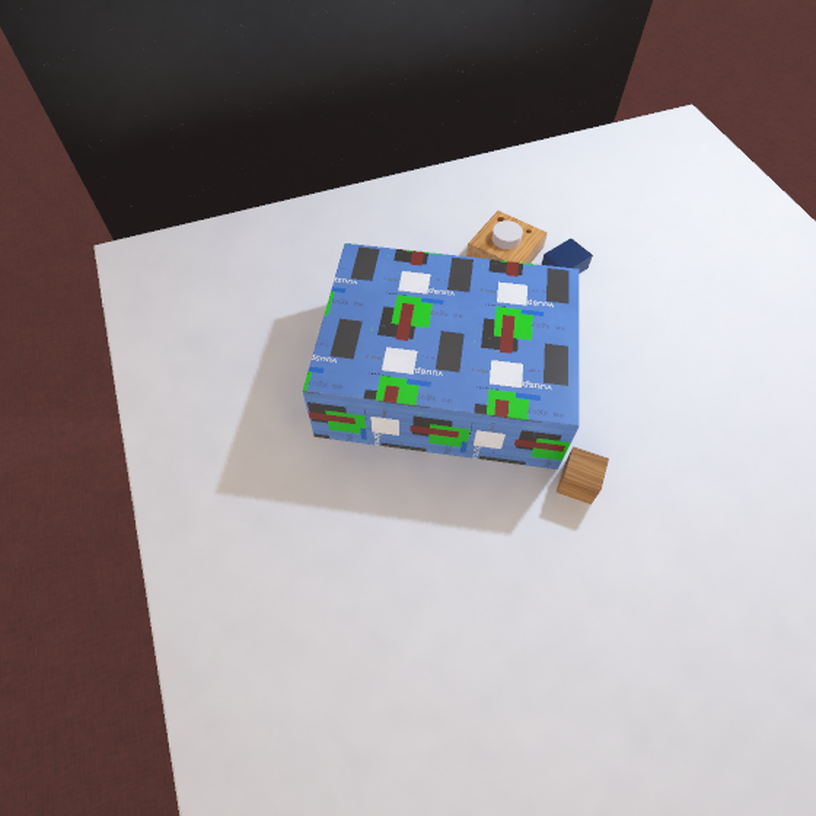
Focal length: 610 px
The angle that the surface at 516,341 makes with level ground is 0 degrees.
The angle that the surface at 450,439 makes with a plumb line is 0 degrees.
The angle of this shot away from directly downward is 32 degrees.
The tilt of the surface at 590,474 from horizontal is 0 degrees.
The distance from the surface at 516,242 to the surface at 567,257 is 63 millimetres.
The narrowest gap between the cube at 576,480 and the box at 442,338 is 5 millimetres.
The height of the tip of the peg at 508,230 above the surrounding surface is 13 millimetres.
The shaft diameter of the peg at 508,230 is 35 millimetres.
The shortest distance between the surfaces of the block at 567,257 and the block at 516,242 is 13 millimetres.
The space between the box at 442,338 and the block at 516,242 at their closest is 56 millimetres.
